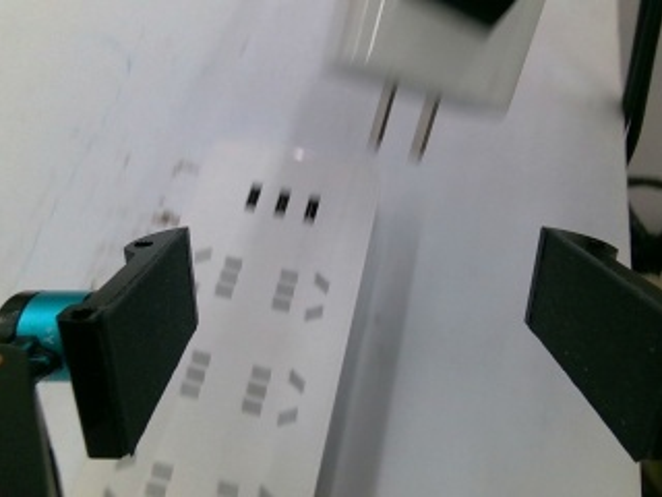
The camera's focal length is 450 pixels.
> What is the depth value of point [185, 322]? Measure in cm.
9.9 cm
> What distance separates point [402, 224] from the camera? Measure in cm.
23.5 cm
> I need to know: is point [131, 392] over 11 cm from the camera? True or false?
False
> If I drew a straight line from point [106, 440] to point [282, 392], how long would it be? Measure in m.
0.104 m
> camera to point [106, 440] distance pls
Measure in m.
0.071 m
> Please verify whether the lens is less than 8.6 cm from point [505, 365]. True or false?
False
